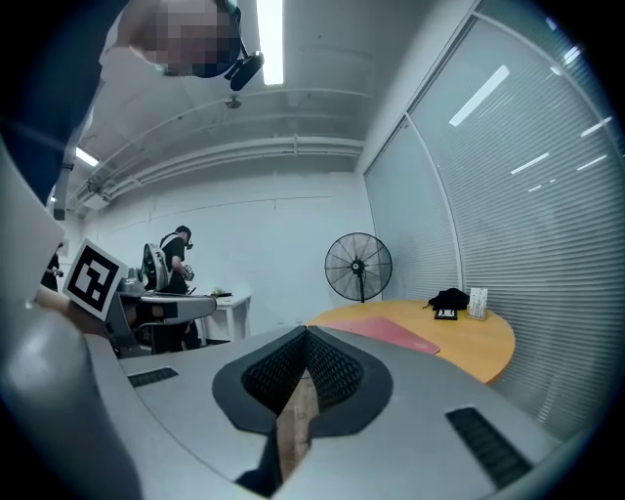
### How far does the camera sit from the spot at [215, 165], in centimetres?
Roughly 205.1 centimetres from the viewpoint.

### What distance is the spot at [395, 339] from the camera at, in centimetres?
Estimated at 46.3 centimetres.

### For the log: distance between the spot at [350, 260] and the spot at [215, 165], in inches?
It's about 104.5 inches.

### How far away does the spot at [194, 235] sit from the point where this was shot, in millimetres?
It's about 1891 millimetres away.

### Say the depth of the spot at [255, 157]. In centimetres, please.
Looks like 177.0 centimetres.

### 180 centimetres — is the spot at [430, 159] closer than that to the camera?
yep

